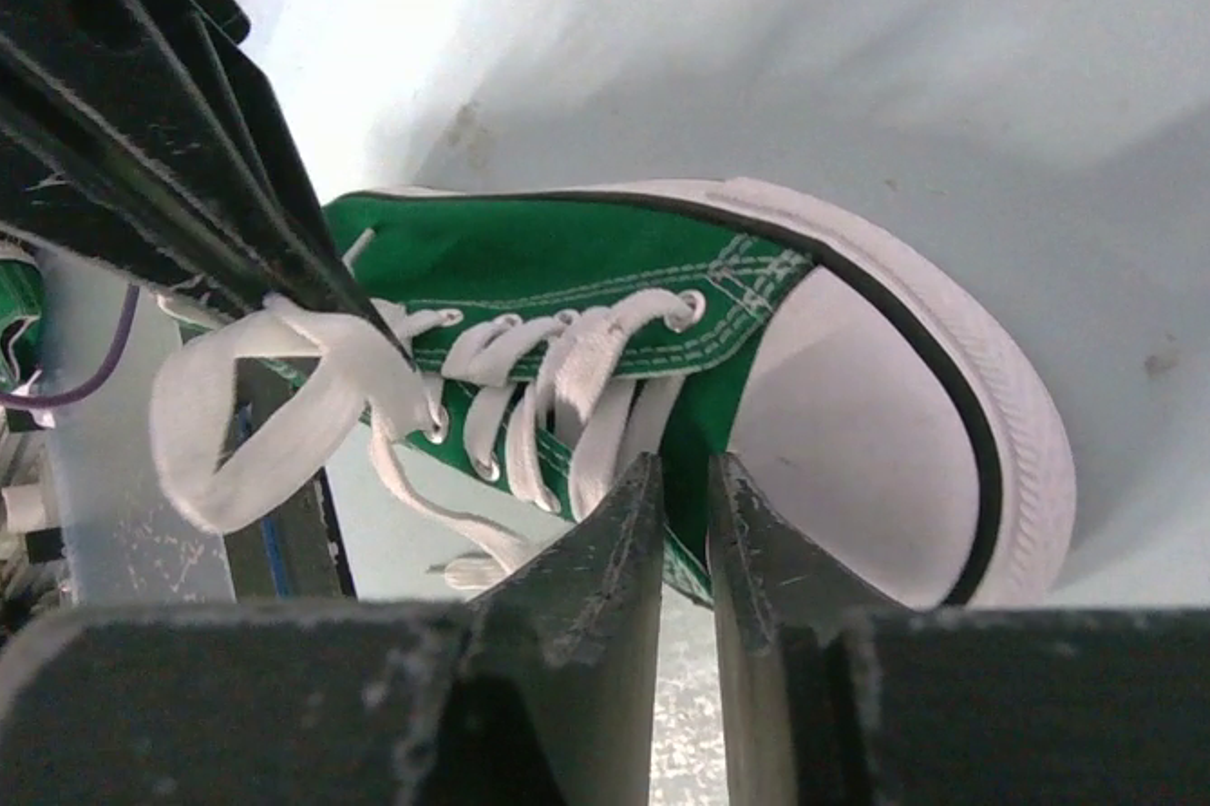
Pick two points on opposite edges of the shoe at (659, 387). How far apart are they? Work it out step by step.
True size ~ 15.0 cm
Endpoints: (160, 375), (1050, 398)
Size in the image = sqrt((1050 - 160)**2 + (398 - 375)**2) = 890 px
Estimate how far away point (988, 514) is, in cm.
12.5
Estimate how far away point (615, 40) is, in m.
0.22
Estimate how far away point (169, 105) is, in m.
0.12
